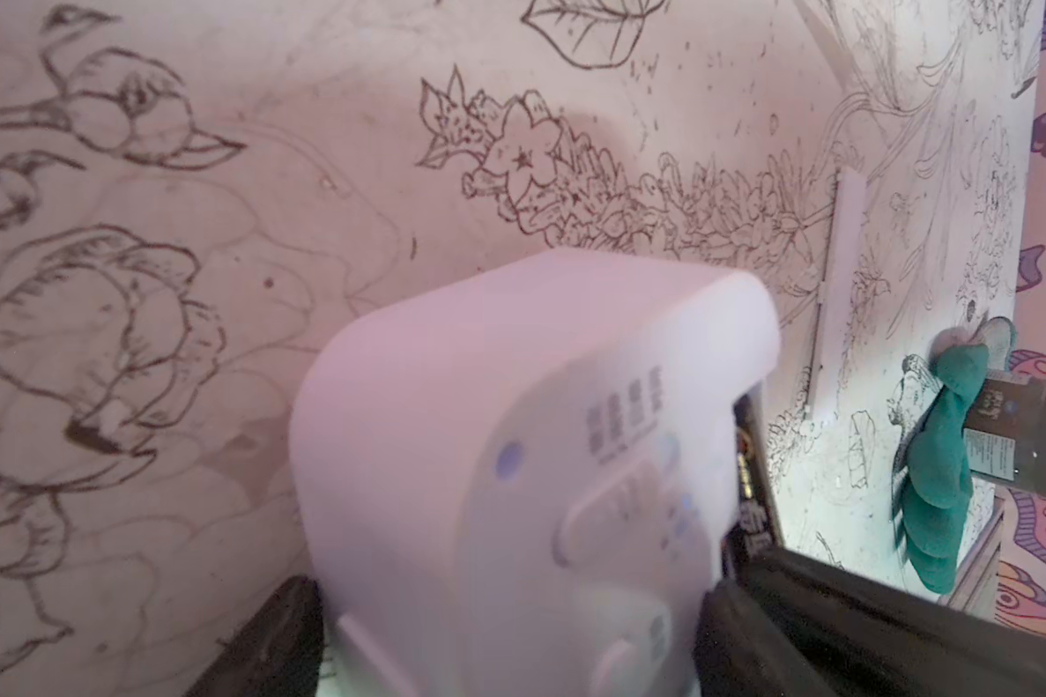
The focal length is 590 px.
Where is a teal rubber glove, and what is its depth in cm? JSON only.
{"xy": [943, 484], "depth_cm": 31.9}
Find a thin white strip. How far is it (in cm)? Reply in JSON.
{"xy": [837, 272], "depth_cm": 24.3}
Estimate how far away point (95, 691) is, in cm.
8.2
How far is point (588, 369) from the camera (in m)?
0.072
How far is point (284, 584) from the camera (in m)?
0.090
